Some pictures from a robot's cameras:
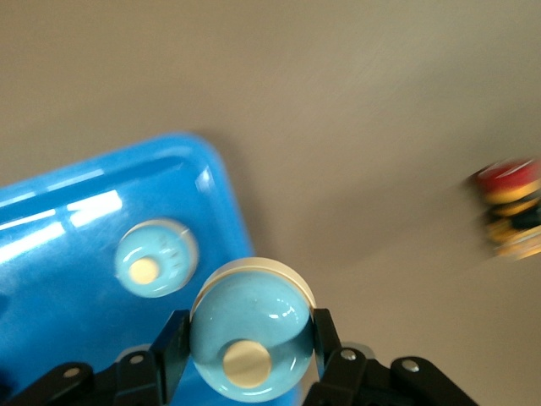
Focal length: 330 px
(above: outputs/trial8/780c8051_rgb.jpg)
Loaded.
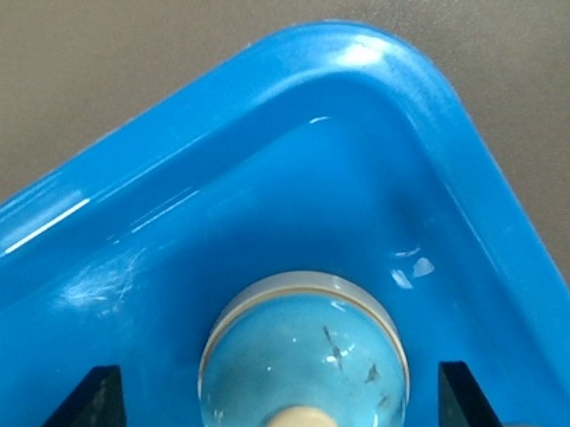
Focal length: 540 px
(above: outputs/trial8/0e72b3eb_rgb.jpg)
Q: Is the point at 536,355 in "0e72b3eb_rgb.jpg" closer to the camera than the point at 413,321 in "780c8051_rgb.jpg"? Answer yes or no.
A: Yes
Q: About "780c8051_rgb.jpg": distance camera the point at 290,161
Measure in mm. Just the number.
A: 278
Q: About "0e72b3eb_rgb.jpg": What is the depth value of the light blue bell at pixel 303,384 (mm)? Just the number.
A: 140
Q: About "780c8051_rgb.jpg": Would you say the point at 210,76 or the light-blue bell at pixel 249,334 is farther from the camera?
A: point at 210,76
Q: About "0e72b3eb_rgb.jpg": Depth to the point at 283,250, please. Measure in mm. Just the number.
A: 170
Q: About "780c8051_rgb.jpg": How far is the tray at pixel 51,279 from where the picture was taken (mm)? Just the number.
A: 277
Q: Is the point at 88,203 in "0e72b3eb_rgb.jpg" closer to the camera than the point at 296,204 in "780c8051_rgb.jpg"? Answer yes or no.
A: Yes
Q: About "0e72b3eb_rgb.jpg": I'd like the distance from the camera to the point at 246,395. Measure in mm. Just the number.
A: 143
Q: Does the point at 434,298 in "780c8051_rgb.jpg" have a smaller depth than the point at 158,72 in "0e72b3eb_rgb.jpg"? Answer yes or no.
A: No
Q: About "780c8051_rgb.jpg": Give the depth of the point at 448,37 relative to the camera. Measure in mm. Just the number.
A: 270
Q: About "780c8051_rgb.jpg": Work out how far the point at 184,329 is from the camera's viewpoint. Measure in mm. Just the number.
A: 145
